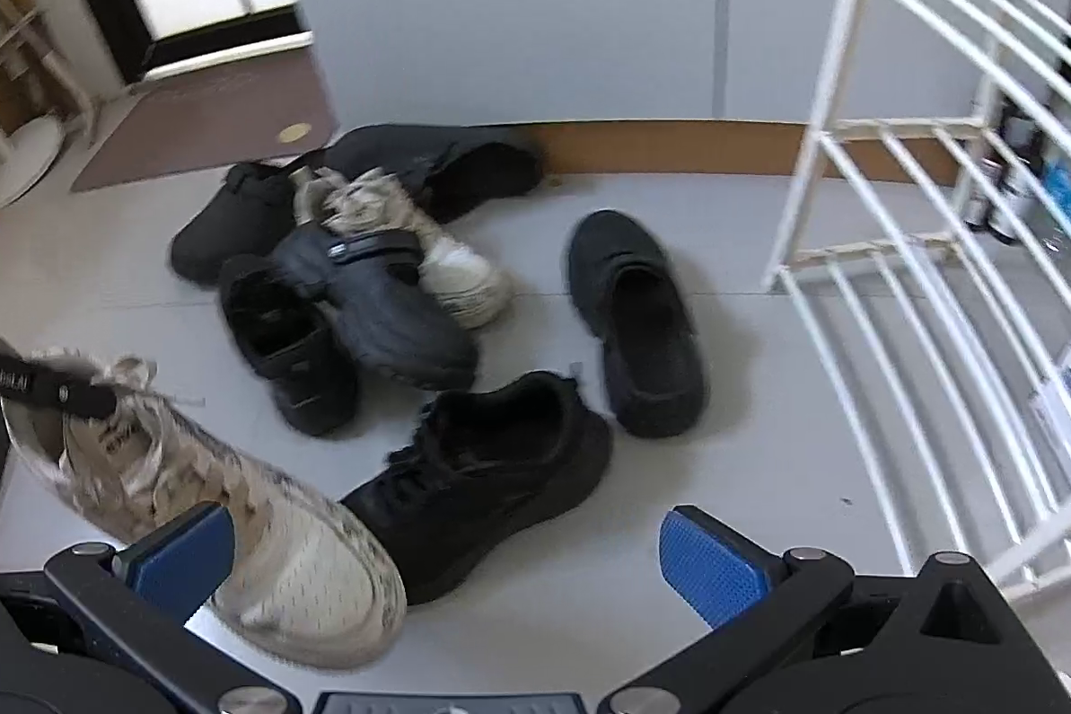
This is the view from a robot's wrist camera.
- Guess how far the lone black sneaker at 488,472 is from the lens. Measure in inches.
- 19.5 in.
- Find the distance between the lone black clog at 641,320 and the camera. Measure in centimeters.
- 60.9 cm.
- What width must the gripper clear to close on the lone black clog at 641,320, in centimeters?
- 9.1 cm.
